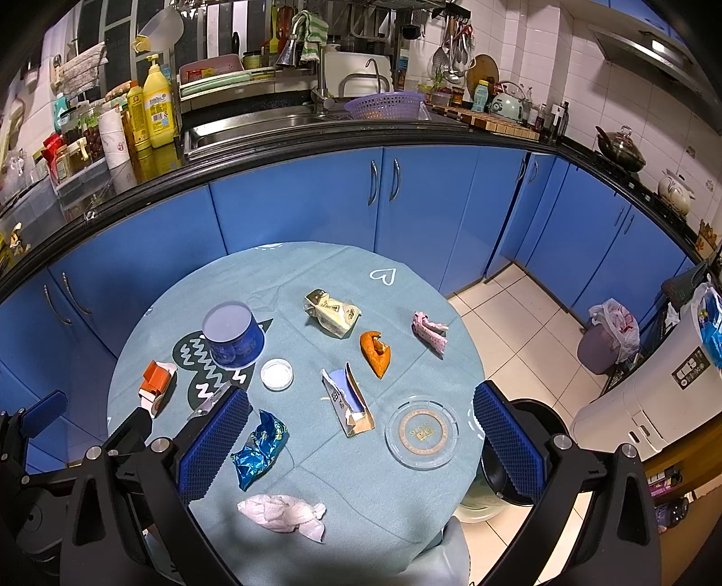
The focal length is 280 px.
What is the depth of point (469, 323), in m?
1.20
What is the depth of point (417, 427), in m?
0.30
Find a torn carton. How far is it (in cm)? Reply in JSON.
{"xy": [347, 400], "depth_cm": 29.3}
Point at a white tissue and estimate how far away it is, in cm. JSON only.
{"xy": [284, 513], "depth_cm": 19.9}
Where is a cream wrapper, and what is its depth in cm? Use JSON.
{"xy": [332, 313], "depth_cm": 37.1}
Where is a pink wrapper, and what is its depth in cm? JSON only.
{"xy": [429, 333], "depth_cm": 35.7}
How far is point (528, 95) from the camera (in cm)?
99.4
